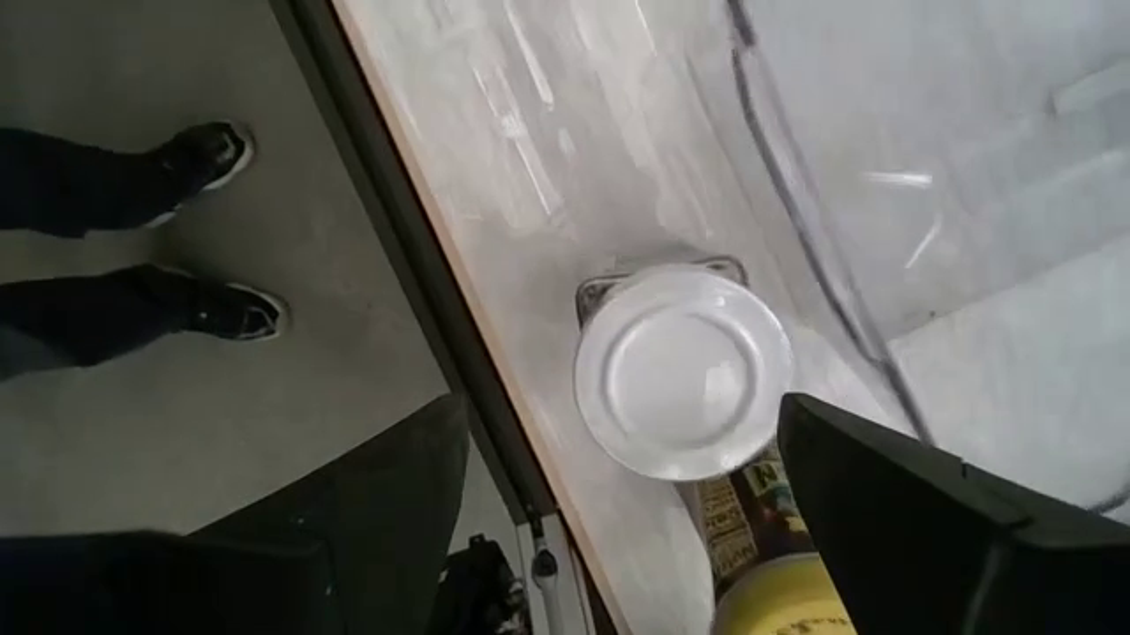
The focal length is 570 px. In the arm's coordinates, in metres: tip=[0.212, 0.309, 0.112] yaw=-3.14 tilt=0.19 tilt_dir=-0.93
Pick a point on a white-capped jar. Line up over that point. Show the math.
White-capped jar: pixel (684, 369)
Spot straight below the gripper: (630, 368)
Gap right in the image ≈ 0.013 m
Gap up in the image ≈ 0.000 m
Image right, in the arm's axes = (cos(yaw), sin(yaw)) = (cos(-3.14), sin(-3.14)) = (-1.000, -0.002)
Image up, in the arm's axes = (-sin(yaw), cos(yaw)) = (0.002, -1.000)
Move = gap right × image right + gap up × image up = 0.013 × (-1.000, -0.002) + 0.000 × (0.002, -1.000) = (-0.013, 0.000) m
Goal = tip + move = (0.212, 0.309) + (-0.013, 0.000) = (0.199, 0.309) m
Length of the move = √((-0.013)² + 0.000²) = 0.013 m
Lined up to begin with (within 0.02 m)? 0.013 < 0.02, so yes
